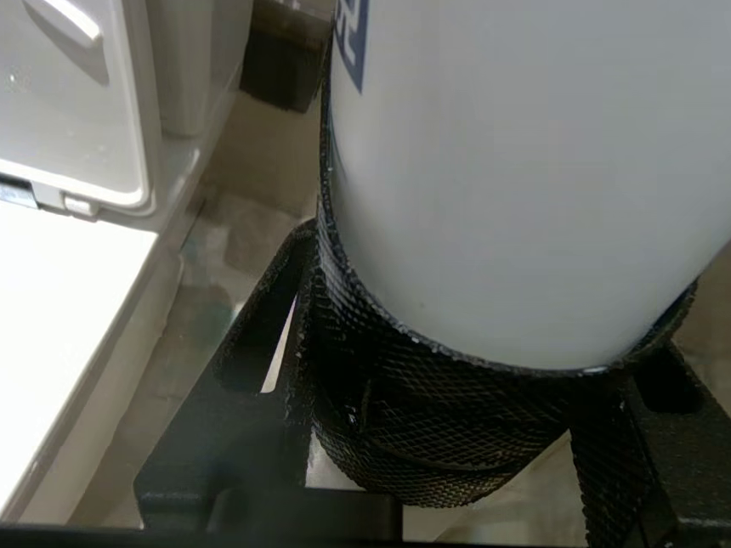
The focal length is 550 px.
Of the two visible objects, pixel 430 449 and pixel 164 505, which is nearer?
pixel 164 505

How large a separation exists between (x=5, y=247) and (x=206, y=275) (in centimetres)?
50.9

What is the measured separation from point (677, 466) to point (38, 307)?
1.410 ft

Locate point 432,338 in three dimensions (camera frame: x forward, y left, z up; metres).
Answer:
(0.070, -0.008, -0.008)

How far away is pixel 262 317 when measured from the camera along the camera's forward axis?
3.62 inches

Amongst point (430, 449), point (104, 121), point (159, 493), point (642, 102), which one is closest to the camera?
point (642, 102)

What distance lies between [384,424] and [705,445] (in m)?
0.046

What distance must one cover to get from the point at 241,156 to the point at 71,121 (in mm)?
544

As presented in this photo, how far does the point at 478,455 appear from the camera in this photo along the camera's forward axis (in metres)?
0.088

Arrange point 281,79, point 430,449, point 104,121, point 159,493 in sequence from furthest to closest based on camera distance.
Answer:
point 281,79 → point 104,121 → point 430,449 → point 159,493

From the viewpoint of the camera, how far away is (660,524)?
67mm

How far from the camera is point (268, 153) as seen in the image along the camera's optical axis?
34.20 inches

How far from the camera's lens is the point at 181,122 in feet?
1.396

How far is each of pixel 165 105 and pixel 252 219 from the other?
0.612 metres

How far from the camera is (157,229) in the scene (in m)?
0.449

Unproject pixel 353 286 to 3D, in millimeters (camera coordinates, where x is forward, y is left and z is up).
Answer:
(73, 2, -2)

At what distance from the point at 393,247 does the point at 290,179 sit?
2.824ft

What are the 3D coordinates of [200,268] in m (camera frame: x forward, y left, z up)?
(0.922, 0.279, 0.010)

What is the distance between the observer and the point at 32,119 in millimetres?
358

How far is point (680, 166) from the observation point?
0.048m

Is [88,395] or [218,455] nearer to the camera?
[218,455]

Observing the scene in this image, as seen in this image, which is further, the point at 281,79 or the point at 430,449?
the point at 281,79

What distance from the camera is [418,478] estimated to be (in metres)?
0.098
